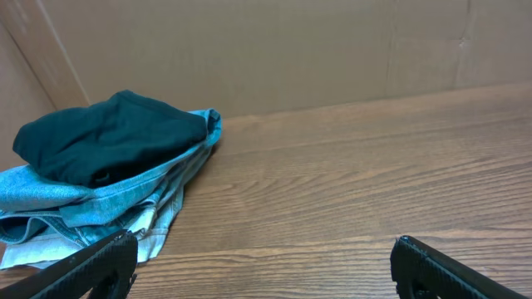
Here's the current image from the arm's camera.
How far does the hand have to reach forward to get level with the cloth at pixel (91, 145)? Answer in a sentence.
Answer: Moving straight along its axis, the tool tip reaches the level of the cloth at pixel (91, 145) after 0.202 meters.
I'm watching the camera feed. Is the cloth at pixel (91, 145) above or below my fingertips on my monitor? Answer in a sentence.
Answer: The cloth at pixel (91, 145) appears above the fingertips in the image.
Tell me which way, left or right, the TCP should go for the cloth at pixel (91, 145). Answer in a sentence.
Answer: Compared with the jaws, the cloth at pixel (91, 145) is off to the left.
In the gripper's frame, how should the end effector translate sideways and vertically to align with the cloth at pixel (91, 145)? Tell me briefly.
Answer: Move 0.197 meters left and 0.056 meters down.
